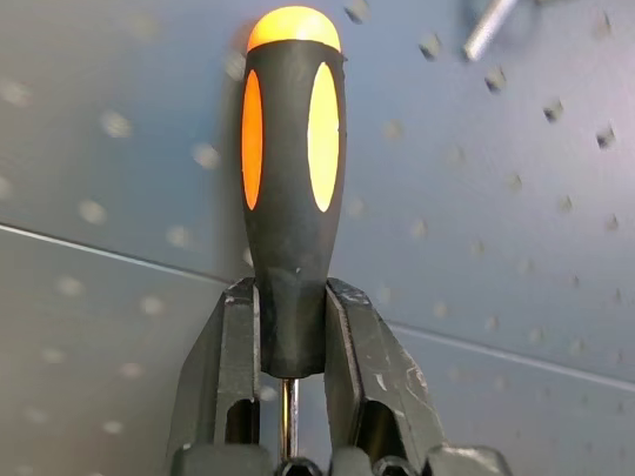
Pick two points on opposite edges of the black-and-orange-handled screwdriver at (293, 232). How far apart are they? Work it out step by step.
Real span ≈ 2.2 cm
Edge pixels: (247, 232), (335, 232)
Span in the image = 335 - 247 = 88 px
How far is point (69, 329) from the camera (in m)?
0.141
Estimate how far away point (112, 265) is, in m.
0.136
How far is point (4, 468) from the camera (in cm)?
15.5
